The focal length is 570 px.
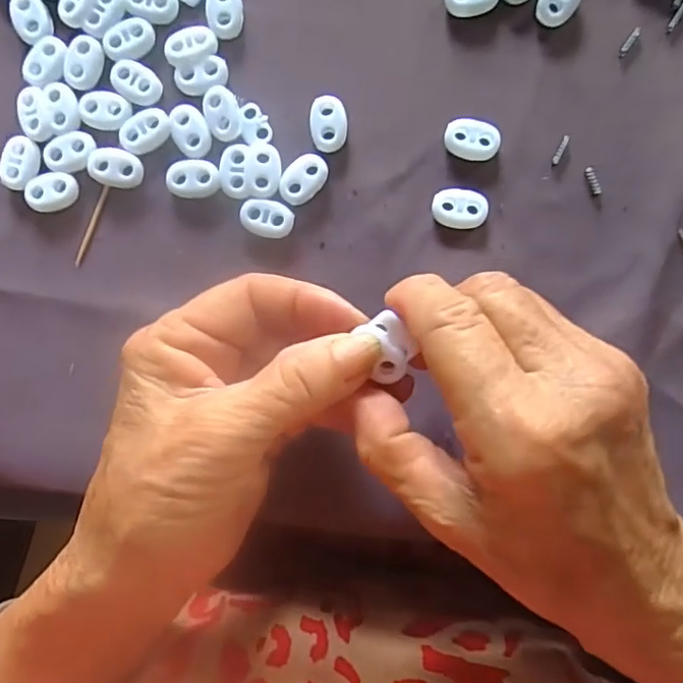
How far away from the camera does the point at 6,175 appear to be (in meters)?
0.25

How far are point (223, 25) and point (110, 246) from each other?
105mm

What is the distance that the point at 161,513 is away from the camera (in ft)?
0.54

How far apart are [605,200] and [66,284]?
0.763 ft

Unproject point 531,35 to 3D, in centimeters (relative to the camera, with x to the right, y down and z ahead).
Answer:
(8.0, -12.9, 23.8)

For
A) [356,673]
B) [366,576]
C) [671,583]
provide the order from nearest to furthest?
[671,583] → [356,673] → [366,576]

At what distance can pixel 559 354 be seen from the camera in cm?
15.6

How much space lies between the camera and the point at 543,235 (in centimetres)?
23.8

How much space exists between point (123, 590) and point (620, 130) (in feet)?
0.82

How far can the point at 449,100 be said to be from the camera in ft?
0.78

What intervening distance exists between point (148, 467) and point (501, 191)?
17.4 centimetres

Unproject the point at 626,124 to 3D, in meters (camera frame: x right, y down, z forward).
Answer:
(0.117, -0.089, 0.233)

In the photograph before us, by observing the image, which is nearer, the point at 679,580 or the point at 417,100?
the point at 679,580

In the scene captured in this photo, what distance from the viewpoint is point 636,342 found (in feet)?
0.76

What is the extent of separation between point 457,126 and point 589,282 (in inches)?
3.34

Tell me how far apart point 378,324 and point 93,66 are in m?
0.17

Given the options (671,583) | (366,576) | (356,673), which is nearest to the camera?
(671,583)

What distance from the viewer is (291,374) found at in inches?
6.68

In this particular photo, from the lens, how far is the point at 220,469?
166 mm

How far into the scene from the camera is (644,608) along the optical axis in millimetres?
156

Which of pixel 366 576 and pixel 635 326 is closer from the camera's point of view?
pixel 635 326

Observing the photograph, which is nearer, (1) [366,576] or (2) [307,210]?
(2) [307,210]

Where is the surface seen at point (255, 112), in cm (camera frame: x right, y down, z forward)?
(-3.6, -9.8, 24.3)
